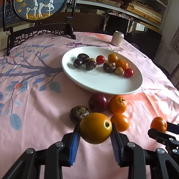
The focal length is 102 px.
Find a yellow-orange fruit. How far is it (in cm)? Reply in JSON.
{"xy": [95, 127], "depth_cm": 9.5}
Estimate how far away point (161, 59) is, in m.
1.315
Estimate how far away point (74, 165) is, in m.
0.136
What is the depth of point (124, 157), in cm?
6.5
